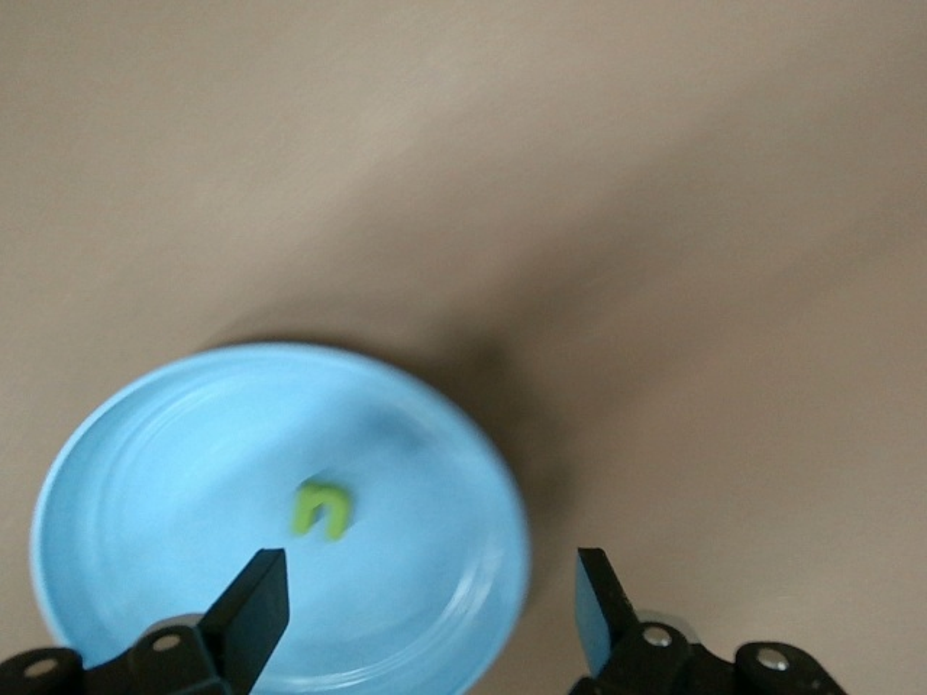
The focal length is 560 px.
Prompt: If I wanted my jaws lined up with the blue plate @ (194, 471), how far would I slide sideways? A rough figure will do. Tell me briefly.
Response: About 10cm left, I think.

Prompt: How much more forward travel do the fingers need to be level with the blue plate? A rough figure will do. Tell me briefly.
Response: The blue plate is 7cm ahead.

